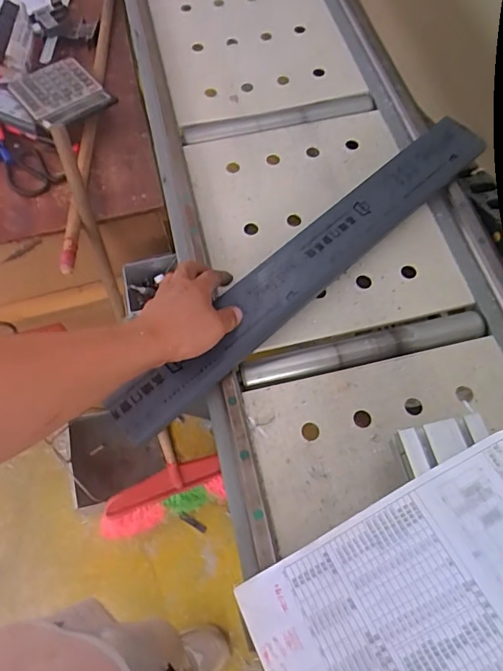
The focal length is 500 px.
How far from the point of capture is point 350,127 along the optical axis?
2.463ft

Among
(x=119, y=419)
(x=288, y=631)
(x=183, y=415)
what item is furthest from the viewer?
(x=183, y=415)

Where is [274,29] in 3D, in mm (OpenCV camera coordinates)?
(40, -522, 850)

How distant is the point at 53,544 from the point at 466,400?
108.8 centimetres

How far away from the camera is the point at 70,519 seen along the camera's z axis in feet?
4.108

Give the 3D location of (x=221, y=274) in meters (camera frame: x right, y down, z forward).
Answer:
(-0.035, -0.070, 0.576)

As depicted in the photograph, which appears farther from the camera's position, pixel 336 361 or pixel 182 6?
pixel 182 6

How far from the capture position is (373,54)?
2.607ft

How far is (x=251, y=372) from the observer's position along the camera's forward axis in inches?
23.13

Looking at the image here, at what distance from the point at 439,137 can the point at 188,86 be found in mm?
414

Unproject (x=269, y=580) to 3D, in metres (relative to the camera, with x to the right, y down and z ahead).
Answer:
(0.017, 0.223, 0.453)

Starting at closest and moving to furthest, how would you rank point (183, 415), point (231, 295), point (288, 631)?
point (288, 631), point (231, 295), point (183, 415)

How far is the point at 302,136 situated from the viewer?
0.749 m

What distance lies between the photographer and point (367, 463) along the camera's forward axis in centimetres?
53.5

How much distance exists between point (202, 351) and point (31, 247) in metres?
0.493

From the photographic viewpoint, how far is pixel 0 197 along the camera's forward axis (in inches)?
32.86

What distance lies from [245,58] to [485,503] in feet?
2.507

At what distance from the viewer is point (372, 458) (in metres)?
0.536

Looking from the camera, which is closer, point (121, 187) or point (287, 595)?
point (287, 595)

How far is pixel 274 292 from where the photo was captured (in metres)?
0.575

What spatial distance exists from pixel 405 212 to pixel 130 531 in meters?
0.959

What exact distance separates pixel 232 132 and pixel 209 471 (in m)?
0.791

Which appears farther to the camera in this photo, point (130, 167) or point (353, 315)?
point (130, 167)
